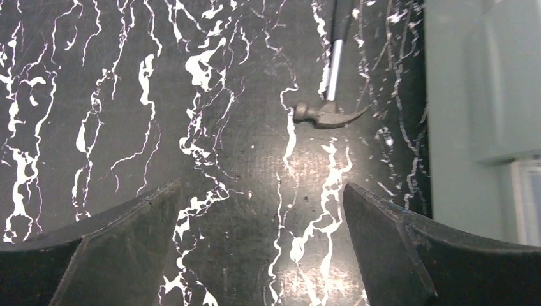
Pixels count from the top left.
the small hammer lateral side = right
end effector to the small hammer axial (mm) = 102
